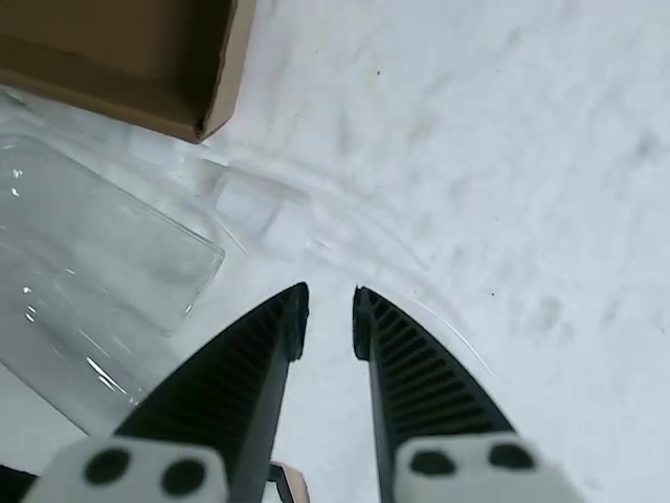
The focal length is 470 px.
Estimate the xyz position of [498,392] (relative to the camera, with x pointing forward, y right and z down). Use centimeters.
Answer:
(23.2, 7.5, 6.9)

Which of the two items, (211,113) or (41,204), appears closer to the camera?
(211,113)

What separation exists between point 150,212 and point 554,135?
168mm

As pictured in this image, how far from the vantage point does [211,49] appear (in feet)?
0.565

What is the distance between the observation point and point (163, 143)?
18.7 centimetres

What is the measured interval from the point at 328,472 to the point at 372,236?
13.6cm

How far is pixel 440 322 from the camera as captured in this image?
0.715ft

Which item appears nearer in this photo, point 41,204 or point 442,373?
point 442,373

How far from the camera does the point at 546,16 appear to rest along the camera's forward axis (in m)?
0.170

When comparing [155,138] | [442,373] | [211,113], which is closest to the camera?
[442,373]

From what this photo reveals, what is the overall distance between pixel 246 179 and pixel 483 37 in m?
0.104

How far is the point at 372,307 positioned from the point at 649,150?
0.141m

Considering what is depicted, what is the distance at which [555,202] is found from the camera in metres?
0.197

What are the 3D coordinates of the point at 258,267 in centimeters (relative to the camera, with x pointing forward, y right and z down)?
(20.9, -3.9, 0.7)

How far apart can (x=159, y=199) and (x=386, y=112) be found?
100 mm

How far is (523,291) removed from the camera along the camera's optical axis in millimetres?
212

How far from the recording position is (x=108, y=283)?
212 mm

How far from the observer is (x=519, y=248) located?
0.204 meters

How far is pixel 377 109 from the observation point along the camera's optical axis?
0.600 feet

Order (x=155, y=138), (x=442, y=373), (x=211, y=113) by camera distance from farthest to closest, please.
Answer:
1. (x=155, y=138)
2. (x=211, y=113)
3. (x=442, y=373)

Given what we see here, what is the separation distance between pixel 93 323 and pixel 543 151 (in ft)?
0.692

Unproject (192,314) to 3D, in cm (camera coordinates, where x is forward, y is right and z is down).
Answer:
(21.9, -7.1, 2.9)
